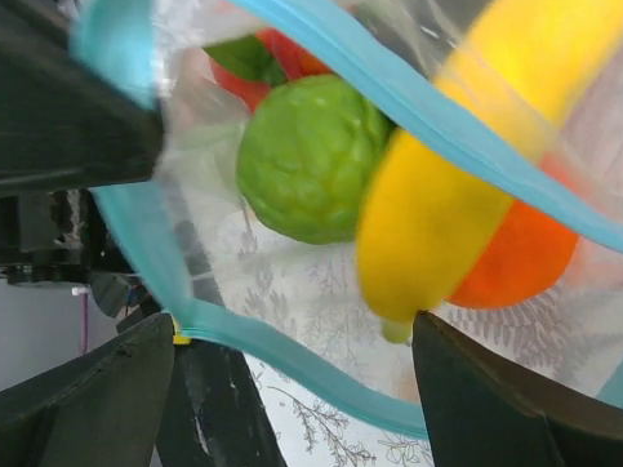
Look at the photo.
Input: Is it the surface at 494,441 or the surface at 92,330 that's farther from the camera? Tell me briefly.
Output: It would be the surface at 92,330.
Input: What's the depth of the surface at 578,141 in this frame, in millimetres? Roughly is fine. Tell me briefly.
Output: The camera is 247 millimeters from the surface at 578,141.
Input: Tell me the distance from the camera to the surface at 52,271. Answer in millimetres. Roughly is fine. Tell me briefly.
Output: Roughly 311 millimeters.
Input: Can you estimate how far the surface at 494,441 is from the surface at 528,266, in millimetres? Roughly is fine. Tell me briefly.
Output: The distance is about 104 millimeters.
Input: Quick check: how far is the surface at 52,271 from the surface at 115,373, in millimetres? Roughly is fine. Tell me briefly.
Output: Roughly 245 millimeters in a straight line.
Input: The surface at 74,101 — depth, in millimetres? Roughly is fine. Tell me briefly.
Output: About 82 millimeters from the camera.
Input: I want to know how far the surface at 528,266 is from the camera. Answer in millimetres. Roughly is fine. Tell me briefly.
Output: 179 millimeters, roughly.
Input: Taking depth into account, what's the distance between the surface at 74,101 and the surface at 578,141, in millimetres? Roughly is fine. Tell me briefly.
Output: Around 236 millimeters.
